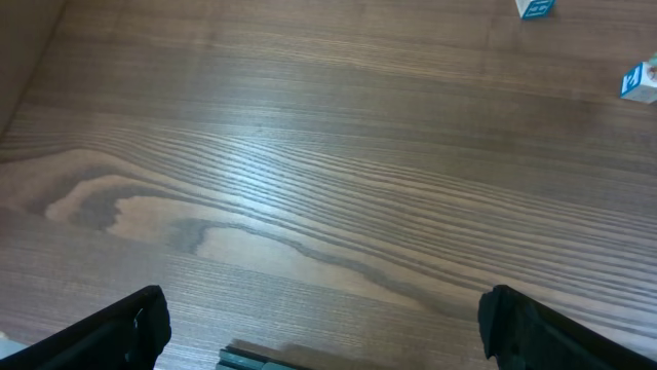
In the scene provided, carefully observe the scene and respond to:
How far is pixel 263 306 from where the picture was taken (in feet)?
1.21

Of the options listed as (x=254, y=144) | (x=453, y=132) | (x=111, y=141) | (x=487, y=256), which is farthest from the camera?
(x=111, y=141)

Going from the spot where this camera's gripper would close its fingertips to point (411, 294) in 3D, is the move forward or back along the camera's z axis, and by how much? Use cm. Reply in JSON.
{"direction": "forward", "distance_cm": 25.7}

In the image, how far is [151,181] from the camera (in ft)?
1.39

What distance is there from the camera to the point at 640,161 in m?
0.36

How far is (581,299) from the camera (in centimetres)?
33.1

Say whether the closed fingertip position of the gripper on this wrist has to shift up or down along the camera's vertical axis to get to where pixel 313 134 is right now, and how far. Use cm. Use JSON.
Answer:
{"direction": "up", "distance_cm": 9.7}

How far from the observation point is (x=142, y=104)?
0.45 metres

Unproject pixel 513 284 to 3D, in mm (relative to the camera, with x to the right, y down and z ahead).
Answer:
(190, 102, 342)

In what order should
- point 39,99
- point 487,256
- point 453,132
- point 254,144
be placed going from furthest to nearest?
point 39,99, point 254,144, point 453,132, point 487,256

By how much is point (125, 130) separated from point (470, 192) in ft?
1.47

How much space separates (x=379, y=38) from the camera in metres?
0.43

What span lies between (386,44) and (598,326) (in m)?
0.39

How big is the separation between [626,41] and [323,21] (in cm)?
37.0

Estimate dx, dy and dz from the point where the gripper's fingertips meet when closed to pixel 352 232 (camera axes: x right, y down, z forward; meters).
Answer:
(0.027, 0.019, 0.281)

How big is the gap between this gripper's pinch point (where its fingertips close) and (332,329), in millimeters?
284

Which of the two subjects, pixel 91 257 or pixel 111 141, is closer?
pixel 91 257

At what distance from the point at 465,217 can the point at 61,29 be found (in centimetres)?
64.3

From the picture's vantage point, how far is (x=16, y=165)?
455mm

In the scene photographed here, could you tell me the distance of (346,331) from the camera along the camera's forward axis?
1.152 ft

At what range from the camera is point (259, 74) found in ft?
1.46

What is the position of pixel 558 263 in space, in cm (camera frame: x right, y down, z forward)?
(23.7, 8.1, 34.2)

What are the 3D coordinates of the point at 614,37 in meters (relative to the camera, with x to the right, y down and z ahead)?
(0.342, -0.178, 0.396)

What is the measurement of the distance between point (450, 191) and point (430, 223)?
0.140 feet

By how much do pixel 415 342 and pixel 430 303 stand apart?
42mm

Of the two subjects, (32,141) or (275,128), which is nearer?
(275,128)
